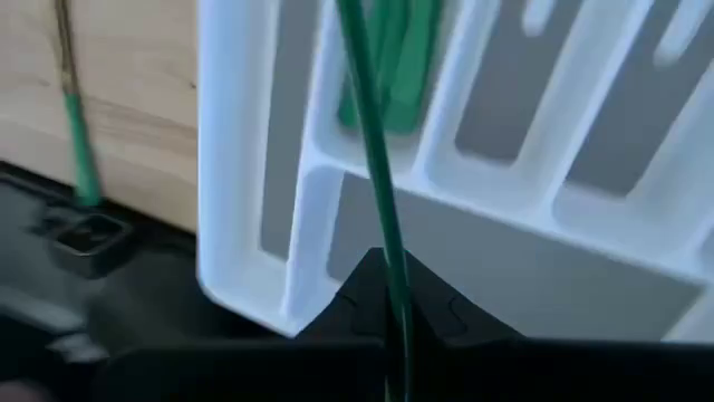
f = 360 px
dist the surface at x=123, y=141 to the surface at x=649, y=190	13.8 inches
the surface at x=692, y=335 depth estimate	8.1 inches
measured depth of the surface at x=200, y=273	9.8 inches
the surface at x=123, y=141 depth estimate	11.4 inches
the surface at x=384, y=117 z-depth	7.8 inches
which nearer the surface at x=143, y=20 vs the surface at x=649, y=190	the surface at x=649, y=190
